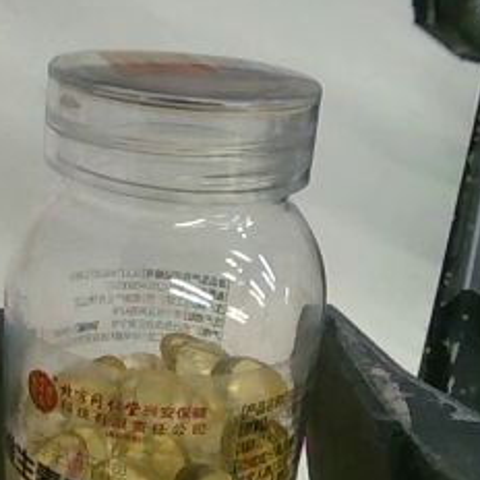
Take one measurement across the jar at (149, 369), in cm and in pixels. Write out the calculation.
Physical size ~ 4.5 cm
Edge pixels: (5, 358), (306, 381)
Size in the image = sqrt((306 - 5)**2 + (381 - 358)**2) = 302 px
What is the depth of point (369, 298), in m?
0.363
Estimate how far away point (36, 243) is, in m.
0.118
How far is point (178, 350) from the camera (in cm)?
10.9
